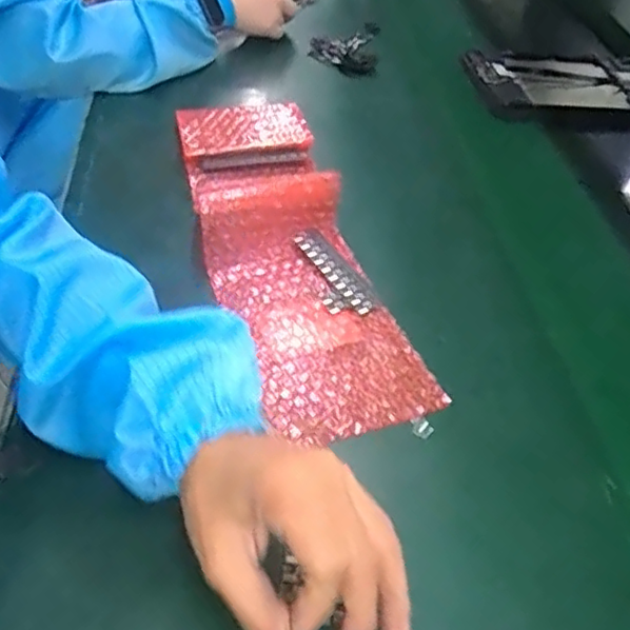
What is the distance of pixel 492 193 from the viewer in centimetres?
67.9

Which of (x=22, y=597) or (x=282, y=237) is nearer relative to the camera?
(x=22, y=597)

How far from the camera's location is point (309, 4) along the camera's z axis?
92.3 centimetres

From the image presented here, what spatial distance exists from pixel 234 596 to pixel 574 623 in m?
0.190

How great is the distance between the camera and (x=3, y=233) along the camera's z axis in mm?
364

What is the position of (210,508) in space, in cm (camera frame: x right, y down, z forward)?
(-4.7, 8.7, 30.0)

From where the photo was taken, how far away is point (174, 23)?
0.710 meters

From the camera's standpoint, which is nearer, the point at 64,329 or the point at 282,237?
the point at 64,329

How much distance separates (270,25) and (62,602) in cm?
66.8

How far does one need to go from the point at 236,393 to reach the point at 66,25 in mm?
514

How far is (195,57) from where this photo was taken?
73.8cm

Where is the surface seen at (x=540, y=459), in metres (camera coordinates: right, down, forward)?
(0.146, 0.093, 0.428)

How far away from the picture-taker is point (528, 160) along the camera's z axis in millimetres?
712

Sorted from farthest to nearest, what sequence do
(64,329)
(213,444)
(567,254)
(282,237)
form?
(567,254) → (282,237) → (64,329) → (213,444)

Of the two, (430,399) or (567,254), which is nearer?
(430,399)

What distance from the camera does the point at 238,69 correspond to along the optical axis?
0.810 metres

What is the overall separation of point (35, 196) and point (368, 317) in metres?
0.236

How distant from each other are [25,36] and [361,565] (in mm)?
645

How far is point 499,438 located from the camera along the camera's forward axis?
43.9cm

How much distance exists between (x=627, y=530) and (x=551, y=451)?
64 millimetres

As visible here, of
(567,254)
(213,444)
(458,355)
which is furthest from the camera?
(567,254)

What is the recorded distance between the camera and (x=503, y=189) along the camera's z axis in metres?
0.687

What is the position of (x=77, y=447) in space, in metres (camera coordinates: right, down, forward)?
(-0.136, 0.076, 0.380)
